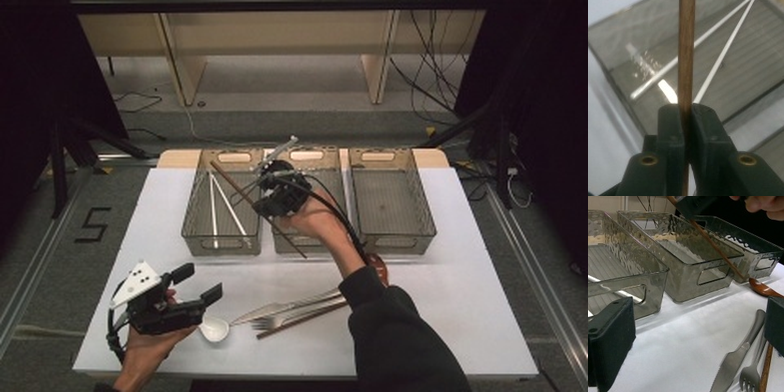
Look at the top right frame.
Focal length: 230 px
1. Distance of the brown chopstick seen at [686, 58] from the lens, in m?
0.085
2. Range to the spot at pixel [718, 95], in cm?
28.0
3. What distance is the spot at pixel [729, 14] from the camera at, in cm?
33.0
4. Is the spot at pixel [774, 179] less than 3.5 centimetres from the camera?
No
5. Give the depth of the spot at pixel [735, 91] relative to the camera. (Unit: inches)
11.1
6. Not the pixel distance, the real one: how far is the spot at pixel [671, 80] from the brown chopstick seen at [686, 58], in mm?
202
